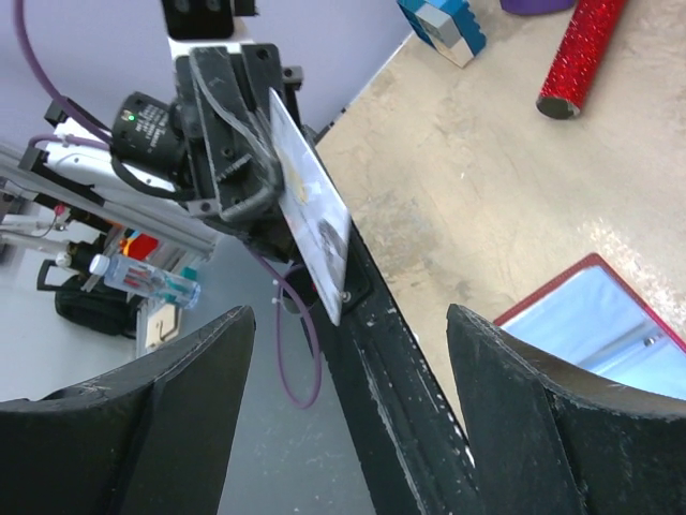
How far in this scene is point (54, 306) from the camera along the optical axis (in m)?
2.578

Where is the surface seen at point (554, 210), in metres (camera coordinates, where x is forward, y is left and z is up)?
(0.377, -0.183, 0.048)

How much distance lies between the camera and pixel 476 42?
0.503m

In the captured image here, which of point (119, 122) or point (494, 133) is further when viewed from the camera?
point (494, 133)

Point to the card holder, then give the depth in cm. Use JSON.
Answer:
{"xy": [611, 317], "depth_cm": 30.5}

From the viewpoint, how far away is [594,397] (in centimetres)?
6.8

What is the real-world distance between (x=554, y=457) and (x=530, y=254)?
0.336 meters

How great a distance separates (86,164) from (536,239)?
17.52 inches

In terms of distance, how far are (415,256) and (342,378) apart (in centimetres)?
15.8

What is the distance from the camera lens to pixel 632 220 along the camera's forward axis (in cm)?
32.8

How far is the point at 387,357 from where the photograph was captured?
44.3 centimetres

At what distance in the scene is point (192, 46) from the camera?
259 millimetres

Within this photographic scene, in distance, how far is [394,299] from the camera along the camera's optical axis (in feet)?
1.536

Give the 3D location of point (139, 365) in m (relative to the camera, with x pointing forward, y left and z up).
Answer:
(0.091, 0.046, -0.022)

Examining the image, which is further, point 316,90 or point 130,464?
point 316,90

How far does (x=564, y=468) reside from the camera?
6.6 cm

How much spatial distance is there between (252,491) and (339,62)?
63.2cm

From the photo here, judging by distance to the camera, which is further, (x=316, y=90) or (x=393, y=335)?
(x=316, y=90)
